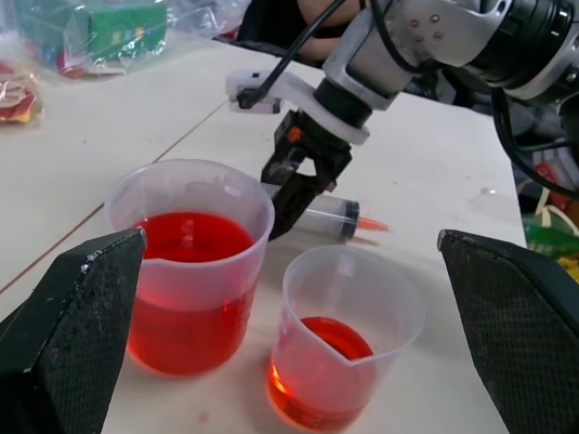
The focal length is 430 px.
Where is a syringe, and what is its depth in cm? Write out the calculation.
Position in the image: (332, 217)
Opposite edges: (339, 237), (346, 200)
Size in pixels = √((346 − 339)² + (237 − 200)²) = 38 px
Actual size ≈ 3.3 cm
Depth = focal length × actual size / size in pixels = 430 × 3.3 / 38 = 37.3 cm
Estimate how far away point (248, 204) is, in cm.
26.7
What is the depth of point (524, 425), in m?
0.070
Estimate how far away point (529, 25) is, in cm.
24.7
